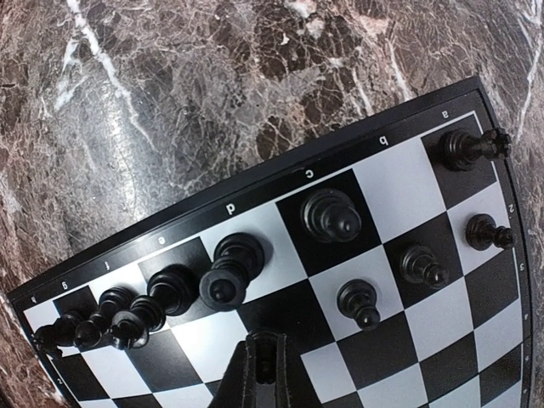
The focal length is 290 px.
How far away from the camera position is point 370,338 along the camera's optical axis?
0.11 m

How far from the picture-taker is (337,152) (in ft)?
0.34

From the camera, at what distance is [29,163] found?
133 mm

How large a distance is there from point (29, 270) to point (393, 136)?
0.21m

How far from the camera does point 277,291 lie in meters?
0.11

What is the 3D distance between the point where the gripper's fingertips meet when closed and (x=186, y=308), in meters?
0.04

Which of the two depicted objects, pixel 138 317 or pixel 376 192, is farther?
pixel 376 192

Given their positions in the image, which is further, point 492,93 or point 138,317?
point 492,93

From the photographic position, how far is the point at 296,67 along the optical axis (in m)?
0.12

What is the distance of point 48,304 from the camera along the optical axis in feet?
0.39

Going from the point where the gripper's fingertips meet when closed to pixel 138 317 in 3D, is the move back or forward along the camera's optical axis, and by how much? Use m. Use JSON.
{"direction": "back", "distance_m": 0.018}

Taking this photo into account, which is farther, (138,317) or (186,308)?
(186,308)

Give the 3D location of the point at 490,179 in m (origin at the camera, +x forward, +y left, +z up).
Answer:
(0.100, -0.099, 0.011)

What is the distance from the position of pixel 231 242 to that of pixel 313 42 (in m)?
0.10

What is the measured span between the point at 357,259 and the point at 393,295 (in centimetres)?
2.3

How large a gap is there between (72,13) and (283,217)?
0.571 ft

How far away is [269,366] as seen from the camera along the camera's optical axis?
0.08 metres

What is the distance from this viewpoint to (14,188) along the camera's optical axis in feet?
0.44

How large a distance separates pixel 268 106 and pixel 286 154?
0.03 m

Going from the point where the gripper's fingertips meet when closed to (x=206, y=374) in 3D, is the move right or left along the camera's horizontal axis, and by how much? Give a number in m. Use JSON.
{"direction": "left", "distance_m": 0.026}

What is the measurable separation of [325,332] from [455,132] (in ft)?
0.32

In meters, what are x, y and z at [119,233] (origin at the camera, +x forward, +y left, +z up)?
(0.114, 0.062, -0.012)

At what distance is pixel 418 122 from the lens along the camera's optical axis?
0.332ft

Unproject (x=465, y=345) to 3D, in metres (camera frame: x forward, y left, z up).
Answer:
(0.106, -0.097, -0.068)

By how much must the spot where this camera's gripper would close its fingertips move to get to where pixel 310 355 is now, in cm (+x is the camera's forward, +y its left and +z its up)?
(1.7, -1.9, -1.2)
